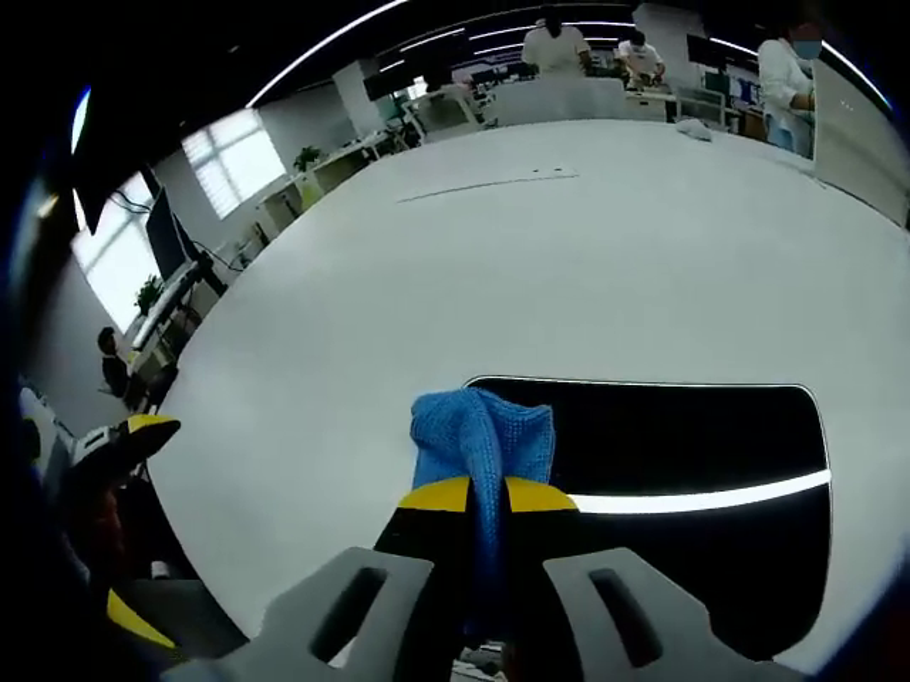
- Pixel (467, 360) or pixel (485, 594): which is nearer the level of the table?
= pixel (467, 360)
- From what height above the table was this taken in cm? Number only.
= 14.6
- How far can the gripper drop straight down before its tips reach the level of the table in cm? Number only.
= 1.5
